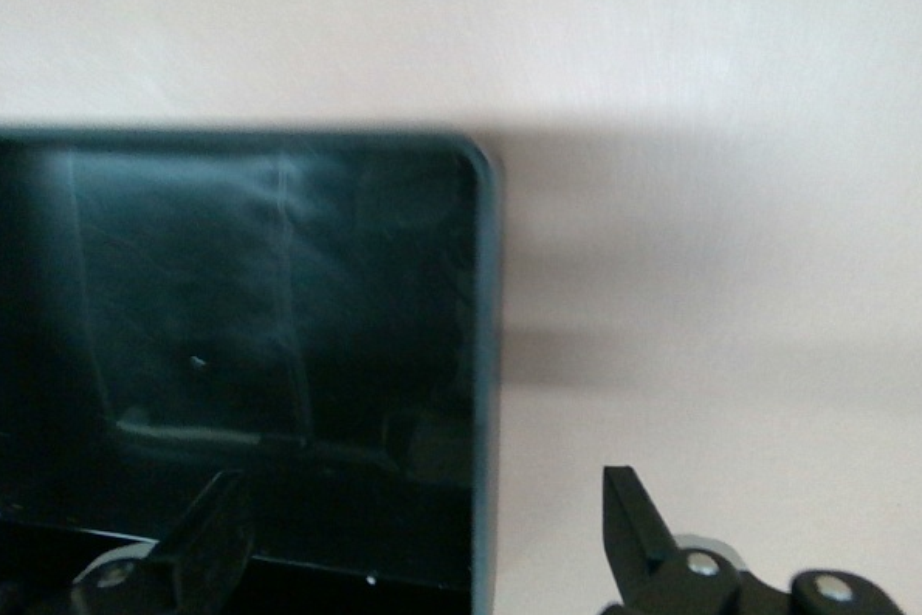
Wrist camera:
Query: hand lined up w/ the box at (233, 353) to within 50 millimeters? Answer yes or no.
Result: No.
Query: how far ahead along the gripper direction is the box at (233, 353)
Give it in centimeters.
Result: 13.4
